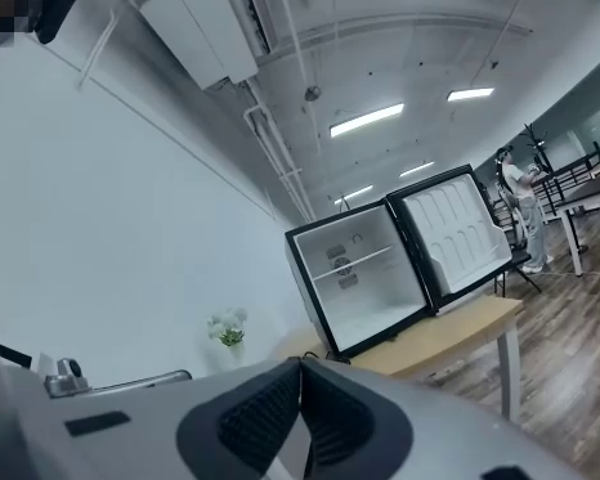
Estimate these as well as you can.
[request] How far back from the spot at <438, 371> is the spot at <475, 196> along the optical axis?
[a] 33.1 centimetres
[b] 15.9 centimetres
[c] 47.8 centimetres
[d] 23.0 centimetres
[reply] d
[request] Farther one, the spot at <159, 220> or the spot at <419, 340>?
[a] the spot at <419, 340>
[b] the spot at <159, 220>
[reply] b
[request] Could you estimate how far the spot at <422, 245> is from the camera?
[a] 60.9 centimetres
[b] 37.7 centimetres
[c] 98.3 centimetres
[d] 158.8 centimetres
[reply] a
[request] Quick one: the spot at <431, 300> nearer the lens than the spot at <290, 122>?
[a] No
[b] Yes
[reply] b
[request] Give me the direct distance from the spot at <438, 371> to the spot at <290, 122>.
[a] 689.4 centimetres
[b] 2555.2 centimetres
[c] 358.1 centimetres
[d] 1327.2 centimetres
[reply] c
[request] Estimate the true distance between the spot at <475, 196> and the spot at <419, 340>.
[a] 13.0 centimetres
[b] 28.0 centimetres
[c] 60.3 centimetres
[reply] c
